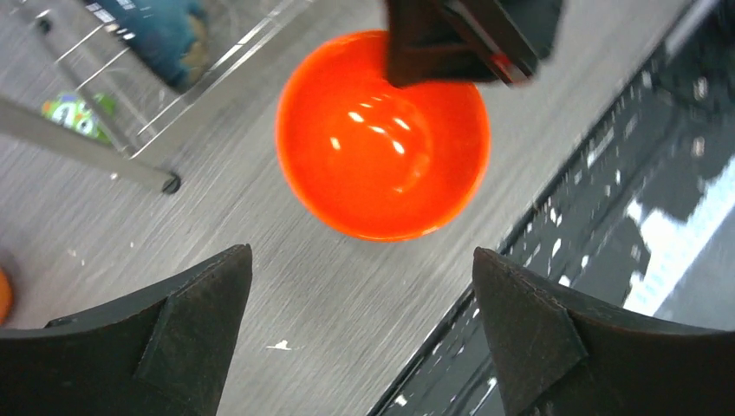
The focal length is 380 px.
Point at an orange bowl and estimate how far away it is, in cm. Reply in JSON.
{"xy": [384, 145], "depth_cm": 22.8}
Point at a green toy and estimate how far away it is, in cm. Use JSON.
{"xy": [68, 112], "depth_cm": 39.2}
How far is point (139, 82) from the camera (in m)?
0.411
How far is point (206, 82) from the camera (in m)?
0.400
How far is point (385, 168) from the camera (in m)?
0.226
